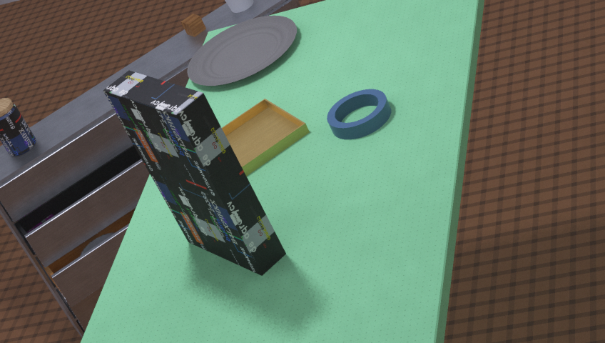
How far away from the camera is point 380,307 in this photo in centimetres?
182.9

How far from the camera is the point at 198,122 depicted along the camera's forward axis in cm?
185.8

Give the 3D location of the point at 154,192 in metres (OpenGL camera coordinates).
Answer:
(-0.251, -0.036, -2.298)

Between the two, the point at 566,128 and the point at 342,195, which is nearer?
the point at 342,195

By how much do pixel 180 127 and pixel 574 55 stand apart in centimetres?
211.0

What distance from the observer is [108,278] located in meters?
2.143

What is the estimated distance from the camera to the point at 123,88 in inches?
76.97

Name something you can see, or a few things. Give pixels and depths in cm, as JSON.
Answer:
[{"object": "tray", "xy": [262, 134], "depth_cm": 230.5}, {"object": "box", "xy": [195, 169], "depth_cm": 190.9}]

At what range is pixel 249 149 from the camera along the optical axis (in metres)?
2.283

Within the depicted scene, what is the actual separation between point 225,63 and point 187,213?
0.580 metres

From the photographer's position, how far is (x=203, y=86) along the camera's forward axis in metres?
2.534

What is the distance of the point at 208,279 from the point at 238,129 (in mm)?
392

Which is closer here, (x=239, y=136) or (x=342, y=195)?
(x=342, y=195)

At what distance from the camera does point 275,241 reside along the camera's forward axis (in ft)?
6.531

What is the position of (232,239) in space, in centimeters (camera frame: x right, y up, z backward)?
(-10.3, -10.0, -198.3)

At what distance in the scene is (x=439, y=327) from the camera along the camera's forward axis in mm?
1766

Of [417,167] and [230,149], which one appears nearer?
[230,149]

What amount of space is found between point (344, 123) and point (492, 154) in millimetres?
1388
